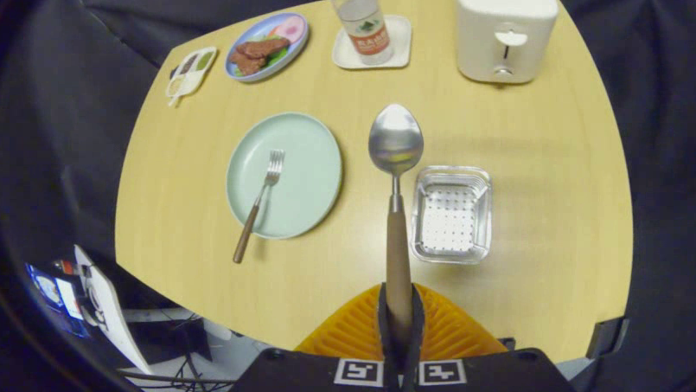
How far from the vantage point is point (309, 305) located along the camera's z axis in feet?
1.187

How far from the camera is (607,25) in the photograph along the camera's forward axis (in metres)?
0.384

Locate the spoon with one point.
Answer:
[395, 192]

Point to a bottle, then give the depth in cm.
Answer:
(360, 15), 29.7 cm

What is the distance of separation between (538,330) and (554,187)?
22.7 cm

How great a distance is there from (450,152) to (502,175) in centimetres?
8.0

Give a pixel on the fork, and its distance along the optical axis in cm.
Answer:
[260, 202], 41.9 cm

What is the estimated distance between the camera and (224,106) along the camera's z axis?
0.511 meters

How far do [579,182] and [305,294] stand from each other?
41.9 centimetres

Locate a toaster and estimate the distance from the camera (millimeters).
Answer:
[502,23], 220 millimeters

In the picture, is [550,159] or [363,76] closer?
[550,159]

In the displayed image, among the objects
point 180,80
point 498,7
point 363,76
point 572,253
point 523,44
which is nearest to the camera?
point 498,7

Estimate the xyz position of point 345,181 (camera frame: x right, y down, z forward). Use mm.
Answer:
(-4, -23, 387)

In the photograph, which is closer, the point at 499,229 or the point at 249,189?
the point at 499,229

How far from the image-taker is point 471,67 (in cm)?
32.6

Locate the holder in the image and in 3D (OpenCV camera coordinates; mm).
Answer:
(451,214), at (124, 27, 322)

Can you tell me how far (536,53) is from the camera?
0.254m

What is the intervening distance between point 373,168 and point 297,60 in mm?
311

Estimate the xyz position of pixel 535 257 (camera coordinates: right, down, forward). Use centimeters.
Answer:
(22.7, 9.8, 28.5)

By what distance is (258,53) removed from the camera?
1.554 feet

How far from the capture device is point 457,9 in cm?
24.3

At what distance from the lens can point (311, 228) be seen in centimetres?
38.6

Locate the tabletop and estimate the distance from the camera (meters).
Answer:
(535, 261), 0.284 meters
